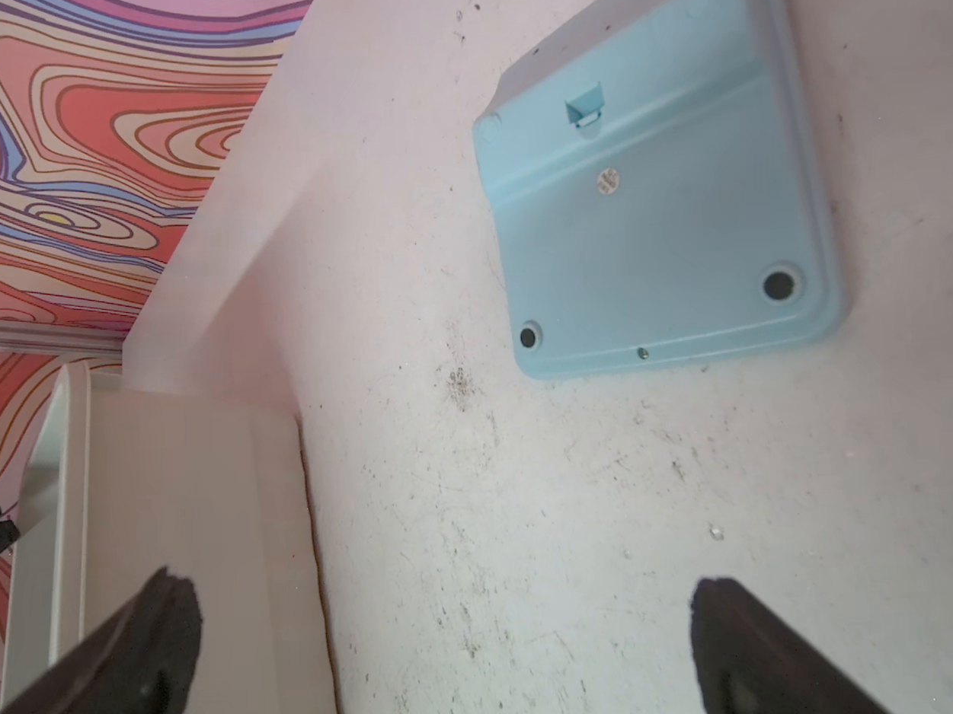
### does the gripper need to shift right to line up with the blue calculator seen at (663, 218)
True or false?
True

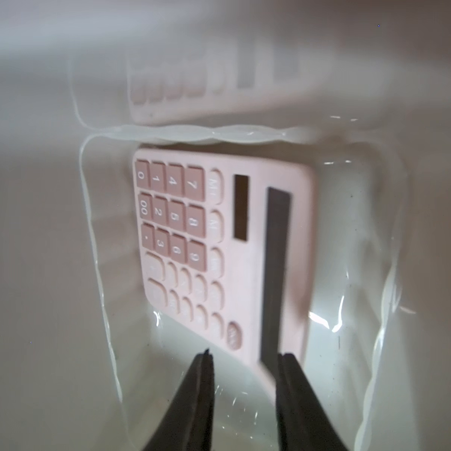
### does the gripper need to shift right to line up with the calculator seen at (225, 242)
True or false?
False

